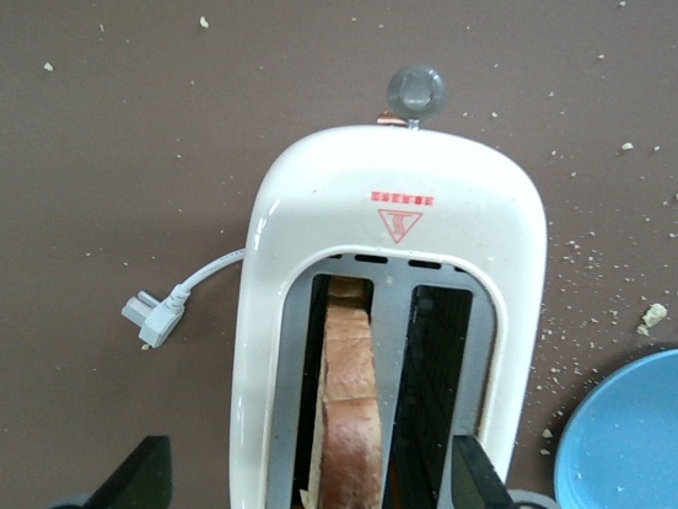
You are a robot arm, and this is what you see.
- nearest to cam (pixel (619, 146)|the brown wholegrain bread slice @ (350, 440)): the brown wholegrain bread slice @ (350, 440)
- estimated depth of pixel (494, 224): 18.6 cm
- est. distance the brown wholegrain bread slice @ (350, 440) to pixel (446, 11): 29.5 cm
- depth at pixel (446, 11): 32.4 cm
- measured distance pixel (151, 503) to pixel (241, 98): 27.1 cm
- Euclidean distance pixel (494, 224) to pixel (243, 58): 22.9 cm
